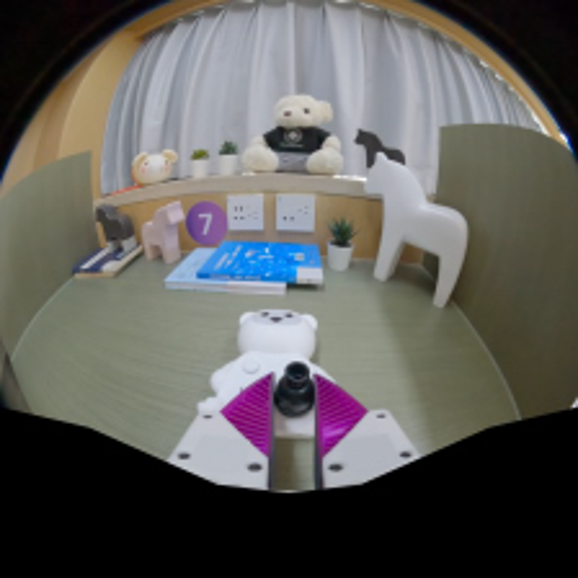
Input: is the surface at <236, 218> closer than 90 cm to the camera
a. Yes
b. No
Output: a
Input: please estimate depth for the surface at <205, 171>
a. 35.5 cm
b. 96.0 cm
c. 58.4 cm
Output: c
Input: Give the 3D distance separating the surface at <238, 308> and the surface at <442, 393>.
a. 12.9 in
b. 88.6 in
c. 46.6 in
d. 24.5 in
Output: a
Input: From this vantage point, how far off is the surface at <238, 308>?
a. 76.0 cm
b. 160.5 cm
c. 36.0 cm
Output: c
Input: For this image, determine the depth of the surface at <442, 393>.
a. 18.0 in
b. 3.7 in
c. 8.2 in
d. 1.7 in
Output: c
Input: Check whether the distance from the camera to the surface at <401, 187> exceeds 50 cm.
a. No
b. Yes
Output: a
